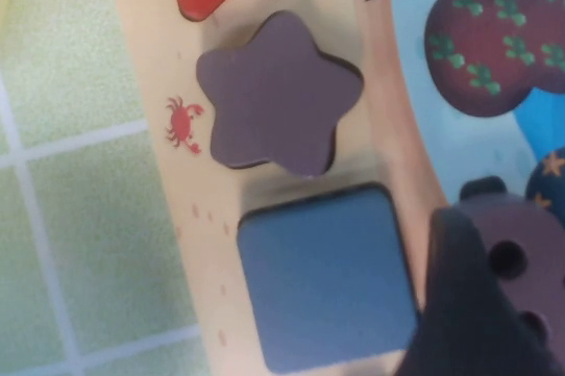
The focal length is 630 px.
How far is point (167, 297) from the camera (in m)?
0.14
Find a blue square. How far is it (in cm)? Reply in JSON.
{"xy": [322, 277], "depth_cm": 13.3}
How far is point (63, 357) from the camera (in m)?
0.14
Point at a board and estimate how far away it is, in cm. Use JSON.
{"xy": [137, 31], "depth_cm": 13.6}
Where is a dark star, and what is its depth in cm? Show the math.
Pixel: (276, 95)
Edge pixels: (198, 82), (358, 100)
Size in the image = sqrt((358 - 198)^2 + (100 - 82)^2) = 161 px
True size: about 3.3 cm
Depth = focal length * true size / size in the image = 630 * 3.3 / 161 = 12.9 cm
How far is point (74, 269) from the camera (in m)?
0.14
